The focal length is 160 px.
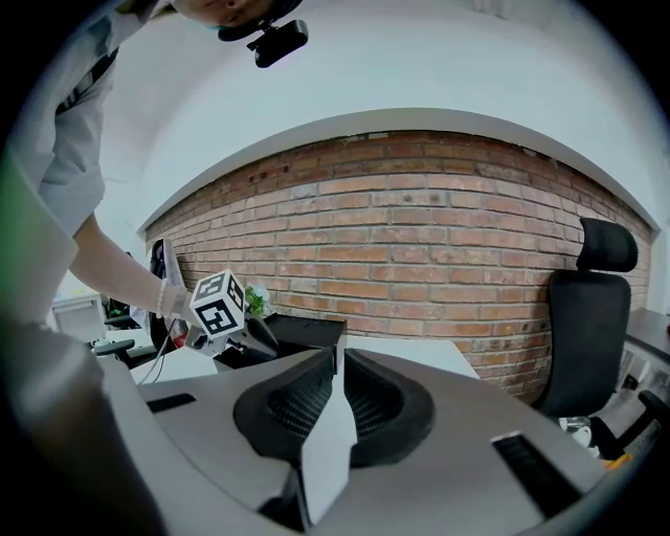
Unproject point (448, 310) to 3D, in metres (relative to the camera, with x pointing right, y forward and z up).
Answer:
(0.370, 0.449, -0.140)

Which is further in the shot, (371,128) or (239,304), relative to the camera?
(371,128)

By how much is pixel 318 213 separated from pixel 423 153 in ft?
1.405

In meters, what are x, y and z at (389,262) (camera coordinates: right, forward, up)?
(0.172, 0.495, 0.019)

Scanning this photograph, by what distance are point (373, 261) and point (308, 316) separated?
32.5 centimetres

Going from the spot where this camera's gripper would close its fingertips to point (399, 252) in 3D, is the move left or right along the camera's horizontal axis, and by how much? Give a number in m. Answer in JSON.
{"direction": "right", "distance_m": 0.206}

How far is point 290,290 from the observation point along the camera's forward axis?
608 mm

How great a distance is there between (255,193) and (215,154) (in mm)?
284

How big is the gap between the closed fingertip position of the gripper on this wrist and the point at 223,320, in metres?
0.188

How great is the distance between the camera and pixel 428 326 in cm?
47.0

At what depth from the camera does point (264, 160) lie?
0.613 m

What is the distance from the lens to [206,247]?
778 millimetres

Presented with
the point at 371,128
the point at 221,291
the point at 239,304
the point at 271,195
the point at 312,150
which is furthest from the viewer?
the point at 271,195

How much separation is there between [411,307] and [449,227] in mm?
286

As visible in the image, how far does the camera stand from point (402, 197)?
1.528 feet

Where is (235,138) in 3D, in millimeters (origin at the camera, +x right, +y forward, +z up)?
(-424, 476, 539)

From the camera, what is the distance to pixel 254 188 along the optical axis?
0.638 meters

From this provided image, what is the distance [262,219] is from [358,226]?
16.55 inches

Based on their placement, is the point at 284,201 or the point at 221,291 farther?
the point at 284,201

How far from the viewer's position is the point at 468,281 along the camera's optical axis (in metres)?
0.425

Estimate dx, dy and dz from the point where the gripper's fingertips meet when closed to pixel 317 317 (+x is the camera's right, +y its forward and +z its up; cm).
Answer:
(-6.6, 47.4, -13.6)

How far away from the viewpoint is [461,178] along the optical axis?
40.3 centimetres

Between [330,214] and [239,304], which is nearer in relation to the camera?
[239,304]

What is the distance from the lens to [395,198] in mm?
473

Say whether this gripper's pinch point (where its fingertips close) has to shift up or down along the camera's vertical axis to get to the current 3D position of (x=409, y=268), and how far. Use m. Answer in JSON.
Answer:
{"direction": "up", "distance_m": 0.052}

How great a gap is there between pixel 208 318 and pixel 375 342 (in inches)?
18.44

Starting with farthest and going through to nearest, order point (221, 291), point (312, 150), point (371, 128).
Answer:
point (312, 150)
point (371, 128)
point (221, 291)
